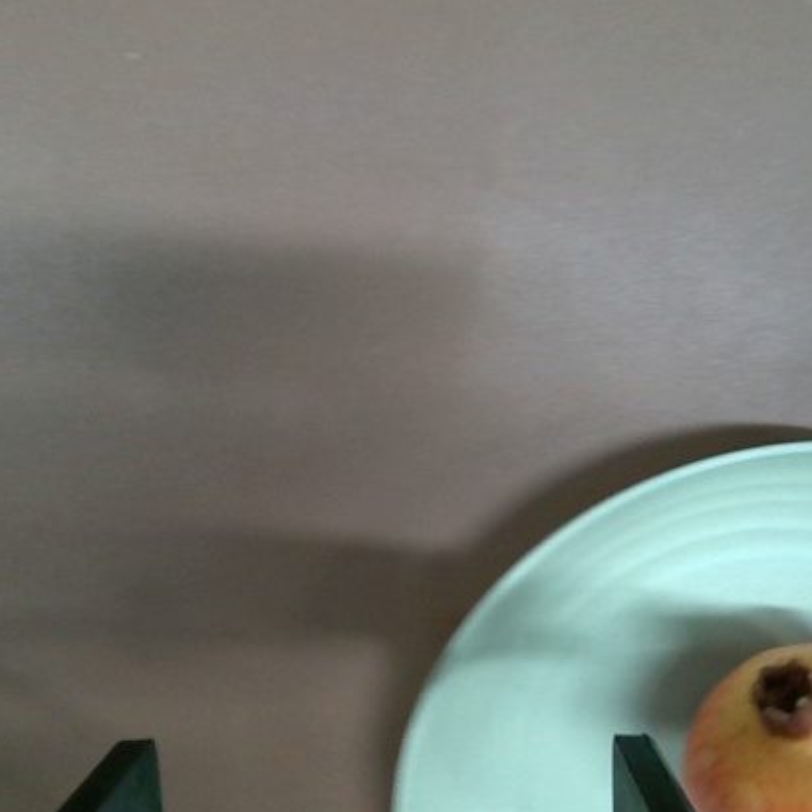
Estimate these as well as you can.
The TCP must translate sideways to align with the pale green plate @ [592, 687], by 58 mm right.
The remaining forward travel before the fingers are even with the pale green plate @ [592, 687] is 65 mm.
